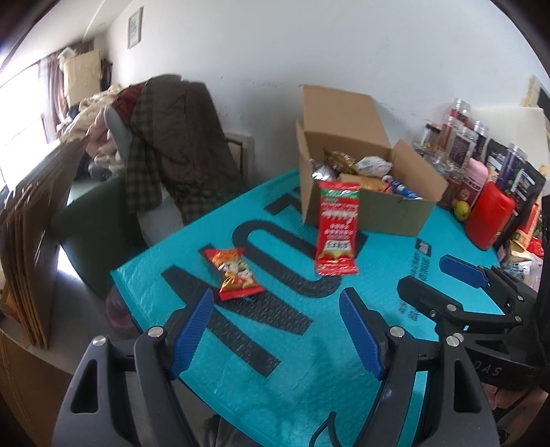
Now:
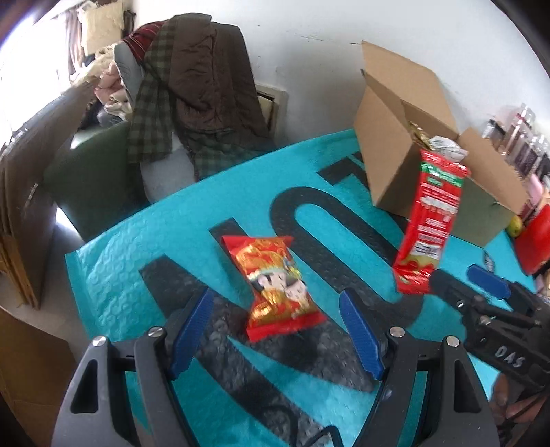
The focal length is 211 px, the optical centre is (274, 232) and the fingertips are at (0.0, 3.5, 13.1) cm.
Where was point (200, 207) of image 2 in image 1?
[191, 239]
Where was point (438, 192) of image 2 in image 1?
[336, 206]
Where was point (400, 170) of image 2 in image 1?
[312, 197]
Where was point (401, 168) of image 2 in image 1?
[312, 195]
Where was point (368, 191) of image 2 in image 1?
[300, 215]
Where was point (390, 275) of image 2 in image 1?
[312, 265]
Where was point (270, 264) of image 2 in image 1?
[229, 260]
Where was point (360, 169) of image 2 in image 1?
[296, 200]
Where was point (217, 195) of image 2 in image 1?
[200, 232]
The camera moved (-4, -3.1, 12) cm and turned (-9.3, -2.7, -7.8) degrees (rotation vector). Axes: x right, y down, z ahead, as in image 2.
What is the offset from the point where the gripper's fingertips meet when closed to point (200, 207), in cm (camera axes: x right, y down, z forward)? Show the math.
In image 1: (191, 239)
Lens distortion: too large to triangulate
Depth by eye ≈ 16.6 cm
Right of the camera ≈ -6.1 cm
Down from the camera ≈ -2.1 cm
From the fingertips = (right, down, depth) - fingertips = (-6.1, -2.1, 16.6) - (0.0, 3.5, 13.1) = (-6.1, -5.6, 3.5) cm
Would the fingertips close on that exact spot? no
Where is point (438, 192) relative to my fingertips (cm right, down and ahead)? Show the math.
In image 1: (336, 206)
Lens distortion: too large to triangulate
Depth by eye ≈ 14.0 cm
Right of the camera ≈ 14.2 cm
Down from the camera ≈ -3.4 cm
From the fingertips = (right, down, depth) - fingertips = (14.2, -3.4, 14.0) - (0.0, 3.5, 13.1) = (14.2, -6.9, 0.9) cm
Would the fingertips close on that exact spot? no
